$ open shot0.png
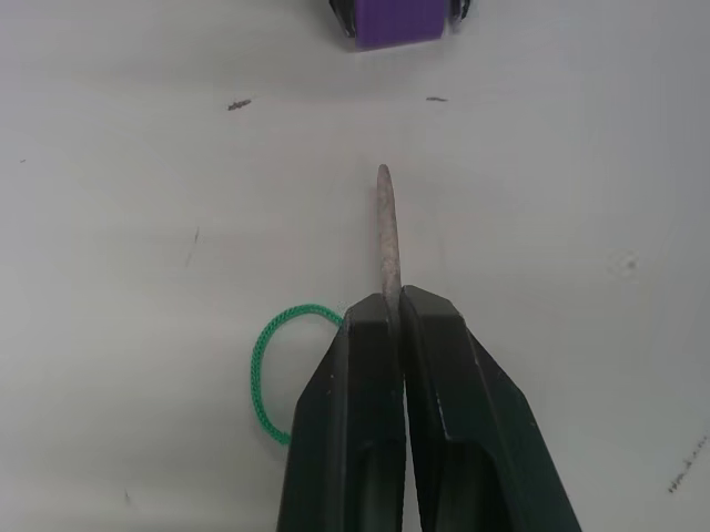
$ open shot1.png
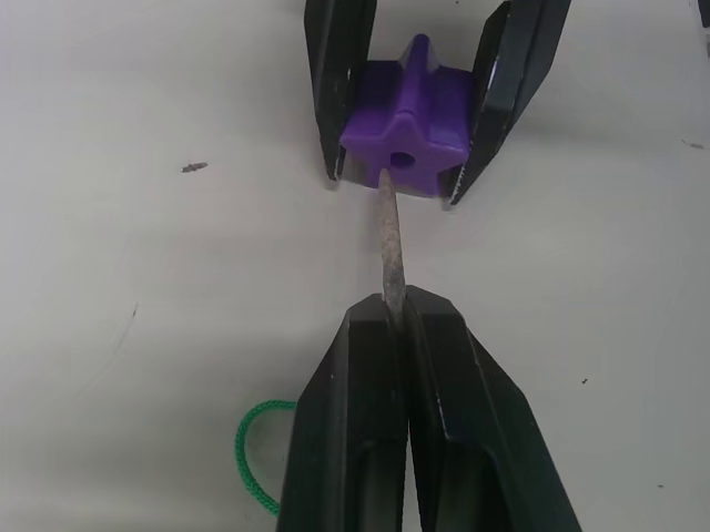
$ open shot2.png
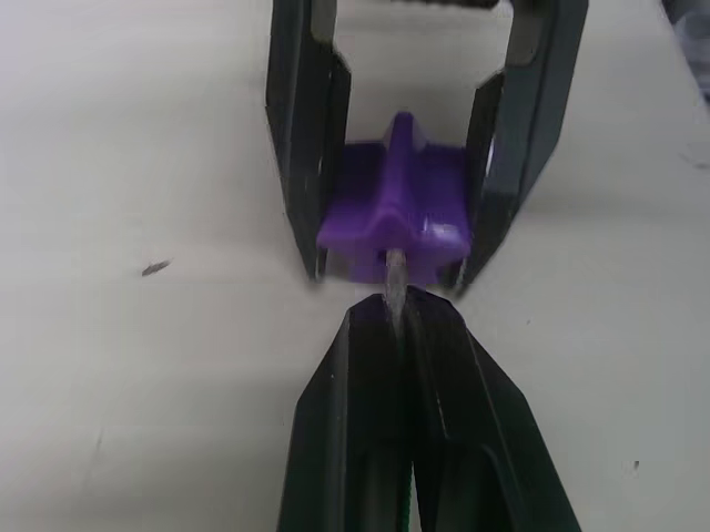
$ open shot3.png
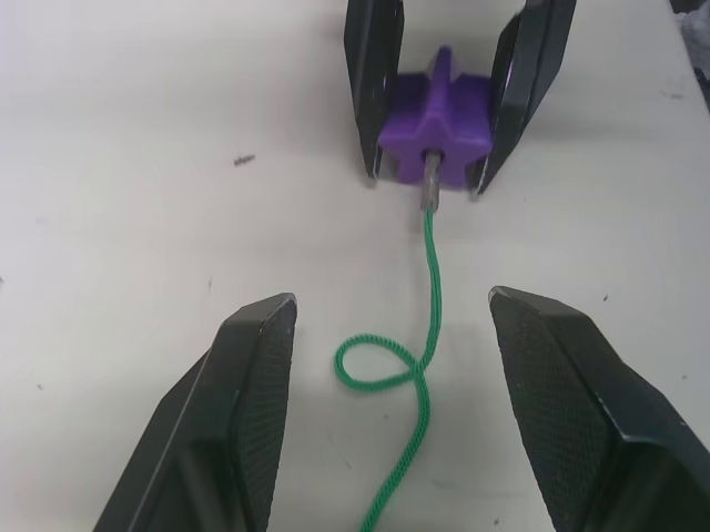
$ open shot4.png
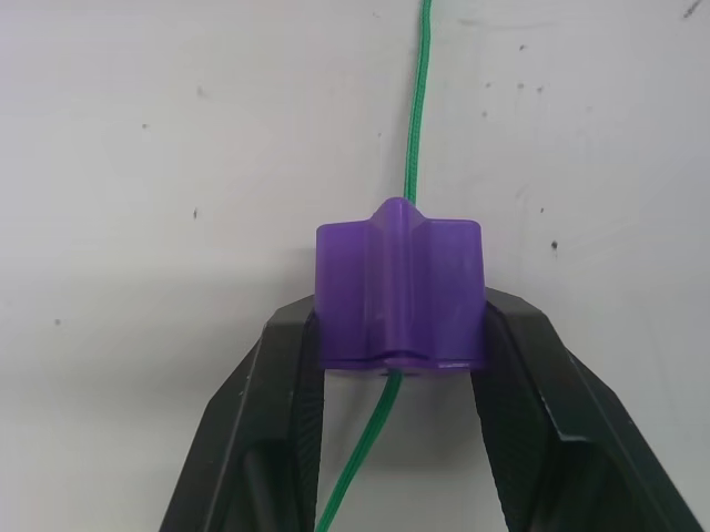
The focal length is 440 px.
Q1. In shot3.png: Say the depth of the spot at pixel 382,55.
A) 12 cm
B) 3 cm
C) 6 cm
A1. A

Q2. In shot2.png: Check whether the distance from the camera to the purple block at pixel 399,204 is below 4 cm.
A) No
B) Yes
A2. A

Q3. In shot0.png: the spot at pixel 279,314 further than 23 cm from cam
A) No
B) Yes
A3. A

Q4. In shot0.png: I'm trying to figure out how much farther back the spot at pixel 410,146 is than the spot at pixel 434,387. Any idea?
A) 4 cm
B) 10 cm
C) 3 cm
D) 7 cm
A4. D

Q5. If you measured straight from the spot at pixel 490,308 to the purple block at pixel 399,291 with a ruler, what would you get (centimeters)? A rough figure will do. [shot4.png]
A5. 2 cm

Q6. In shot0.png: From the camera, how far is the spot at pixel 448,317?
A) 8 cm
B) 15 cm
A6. A

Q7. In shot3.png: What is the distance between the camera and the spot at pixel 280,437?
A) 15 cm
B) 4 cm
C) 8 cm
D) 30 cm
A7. C

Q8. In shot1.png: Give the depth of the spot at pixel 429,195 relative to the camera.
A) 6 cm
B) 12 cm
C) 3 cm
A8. B

